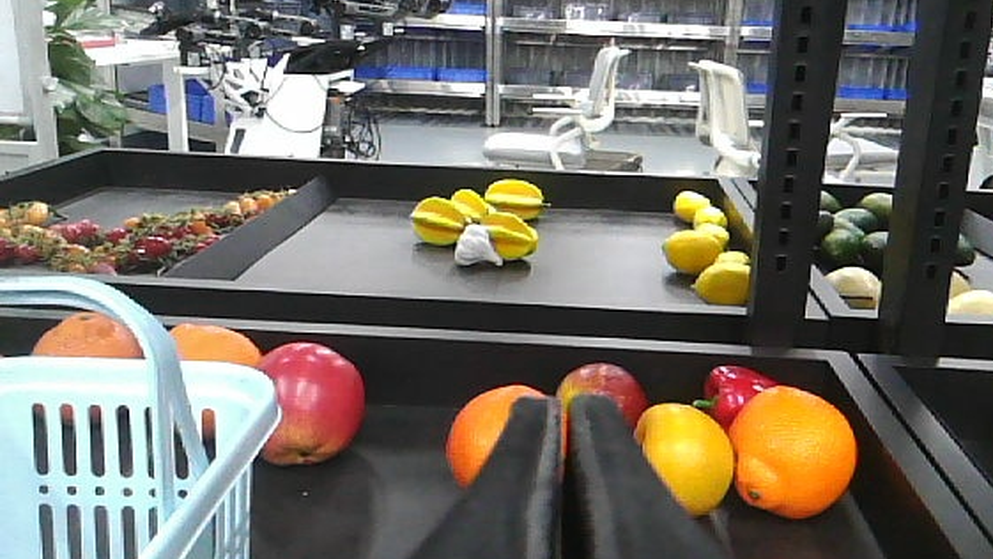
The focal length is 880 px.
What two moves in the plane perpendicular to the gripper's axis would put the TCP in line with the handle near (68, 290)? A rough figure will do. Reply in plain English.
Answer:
The in-plane displacement from the gripper axis to the handle near (68, 290) amounts to 21 cm left and 8 cm down.
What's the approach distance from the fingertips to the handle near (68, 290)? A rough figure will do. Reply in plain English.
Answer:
Measured along the approach axis, the fingertips are short of the handle near (68, 290) by 25 cm.
